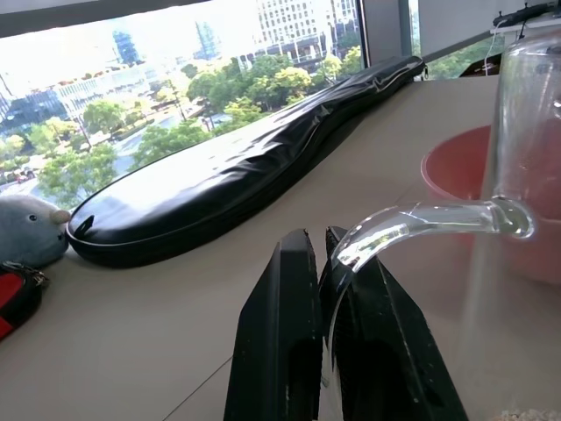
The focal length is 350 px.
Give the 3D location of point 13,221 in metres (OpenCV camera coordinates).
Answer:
(-0.270, 0.011, 0.332)

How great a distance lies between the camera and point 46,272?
0.360 m

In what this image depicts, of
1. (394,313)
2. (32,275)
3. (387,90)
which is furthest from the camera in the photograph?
(387,90)

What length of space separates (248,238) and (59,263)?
22.1 centimetres

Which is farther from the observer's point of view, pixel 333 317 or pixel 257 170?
pixel 257 170

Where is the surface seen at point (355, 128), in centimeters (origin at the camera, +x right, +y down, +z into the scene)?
(9.6, -11.7, 50.0)

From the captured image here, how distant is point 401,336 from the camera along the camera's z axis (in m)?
0.061

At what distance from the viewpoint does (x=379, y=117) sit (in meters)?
0.533

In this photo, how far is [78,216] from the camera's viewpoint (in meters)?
0.382

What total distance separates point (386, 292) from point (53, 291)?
35.5 cm

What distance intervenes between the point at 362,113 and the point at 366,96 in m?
0.026

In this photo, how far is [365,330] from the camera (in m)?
0.061

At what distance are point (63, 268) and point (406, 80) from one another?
575mm

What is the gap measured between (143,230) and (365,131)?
32.6 cm

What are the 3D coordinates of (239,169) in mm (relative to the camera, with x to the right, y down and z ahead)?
(-53, -44, 383)

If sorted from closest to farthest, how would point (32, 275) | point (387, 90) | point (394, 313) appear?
point (394, 313)
point (32, 275)
point (387, 90)

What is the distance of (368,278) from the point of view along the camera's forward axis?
2.79 inches

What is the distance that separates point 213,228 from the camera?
332mm

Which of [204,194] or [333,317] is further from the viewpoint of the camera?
[204,194]

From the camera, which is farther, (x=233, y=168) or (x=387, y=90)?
(x=387, y=90)

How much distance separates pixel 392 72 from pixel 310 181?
31.5cm

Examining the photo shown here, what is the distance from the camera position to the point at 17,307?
27.8 cm

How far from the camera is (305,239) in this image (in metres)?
0.083
